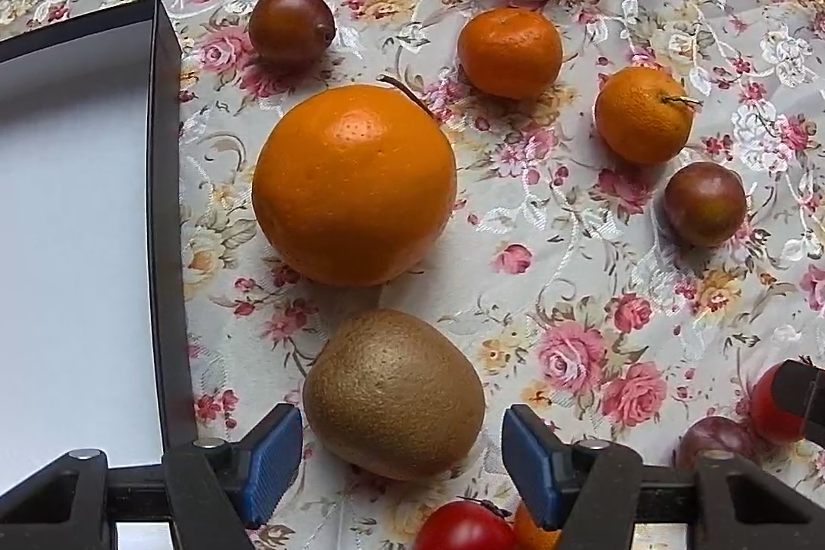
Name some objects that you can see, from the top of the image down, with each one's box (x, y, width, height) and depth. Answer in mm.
1. large orange: [457, 7, 106, 93]; 205 mm
2. large orange: [594, 66, 100, 99]; 202 mm
3. large orange: [252, 85, 205, 201]; 159 mm
4. brown kiwi: [303, 309, 182, 171]; 161 mm
5. red cherry tomato: [749, 365, 55, 80]; 188 mm

